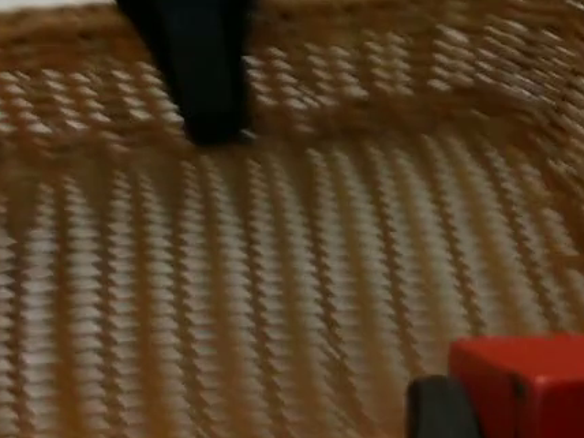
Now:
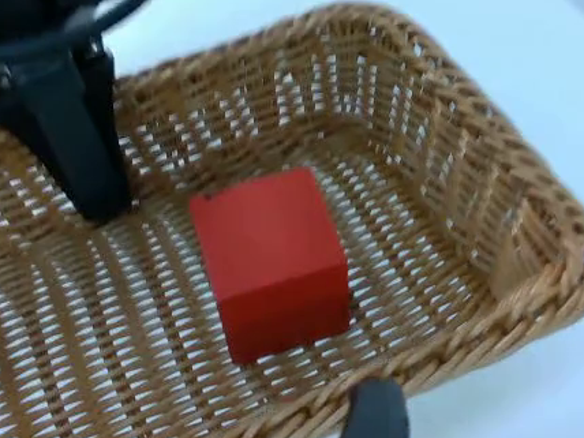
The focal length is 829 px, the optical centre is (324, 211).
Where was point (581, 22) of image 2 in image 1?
out of view
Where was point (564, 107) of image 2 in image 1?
out of view
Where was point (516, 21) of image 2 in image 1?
out of view
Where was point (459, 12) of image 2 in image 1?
out of view
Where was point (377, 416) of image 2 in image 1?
on the gripper
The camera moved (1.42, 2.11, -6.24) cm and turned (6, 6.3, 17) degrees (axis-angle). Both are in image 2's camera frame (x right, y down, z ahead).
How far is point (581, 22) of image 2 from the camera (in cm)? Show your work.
Same point in image 1: out of view, so can't triangulate
Depth ≈ 82.8 cm
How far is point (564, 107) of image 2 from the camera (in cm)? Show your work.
Same point in image 1: out of view, so can't triangulate
Depth ≈ 75.0 cm
